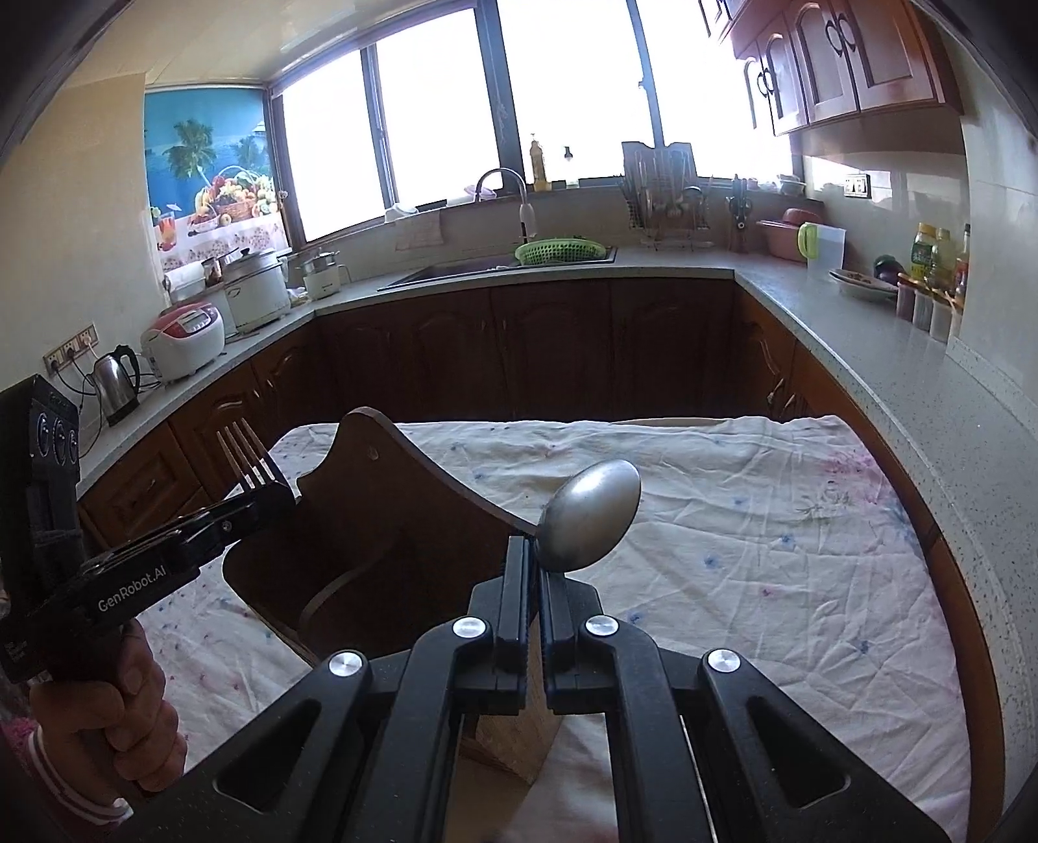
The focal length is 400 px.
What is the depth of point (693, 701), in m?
0.063
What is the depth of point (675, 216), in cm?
115.8
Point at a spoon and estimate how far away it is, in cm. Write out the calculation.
Position in the image: (585, 519)
Opposite edges: (540, 564), (636, 468)
Size in pixels = √((636 - 540)² + (564 - 468)²) = 136 px
Physical size ≈ 3.9 cm
Distance = focal length · physical size / size in pixels = 400 · 3.9 / 136 = 11.5 cm
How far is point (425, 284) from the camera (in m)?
1.179
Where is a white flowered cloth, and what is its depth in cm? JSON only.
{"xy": [769, 543], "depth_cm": 26.8}
